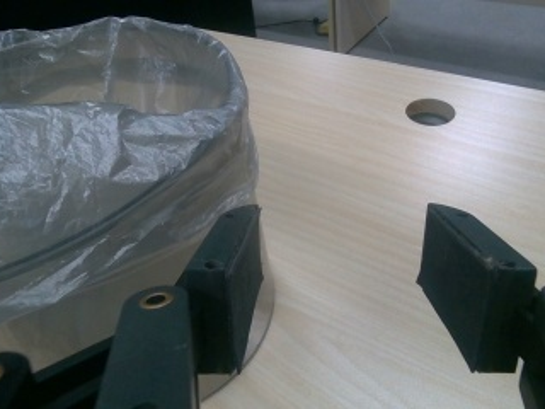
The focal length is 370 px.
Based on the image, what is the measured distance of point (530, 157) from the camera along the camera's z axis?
0.305 metres

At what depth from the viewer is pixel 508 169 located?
0.301 m

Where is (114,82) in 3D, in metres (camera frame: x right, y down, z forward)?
(-0.086, -0.067, 0.212)

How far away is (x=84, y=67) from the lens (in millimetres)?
208

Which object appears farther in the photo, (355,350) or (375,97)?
(375,97)

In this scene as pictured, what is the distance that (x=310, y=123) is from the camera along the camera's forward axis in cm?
38.7

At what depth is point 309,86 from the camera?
43.9cm

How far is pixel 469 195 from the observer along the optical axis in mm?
289

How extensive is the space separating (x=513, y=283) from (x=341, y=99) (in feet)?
1.213

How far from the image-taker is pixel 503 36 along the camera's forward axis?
173.7 cm

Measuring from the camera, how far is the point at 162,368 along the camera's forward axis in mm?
46

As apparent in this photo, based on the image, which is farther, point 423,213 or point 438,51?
point 438,51

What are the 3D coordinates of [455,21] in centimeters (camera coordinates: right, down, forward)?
(99.3, -99.5, 191.2)

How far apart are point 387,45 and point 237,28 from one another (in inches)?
32.45

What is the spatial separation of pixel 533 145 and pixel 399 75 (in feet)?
0.568

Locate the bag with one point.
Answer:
[75,145]

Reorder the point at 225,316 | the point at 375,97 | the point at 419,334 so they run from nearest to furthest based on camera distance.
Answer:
1. the point at 225,316
2. the point at 419,334
3. the point at 375,97

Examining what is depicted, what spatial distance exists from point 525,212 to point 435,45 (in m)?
1.809
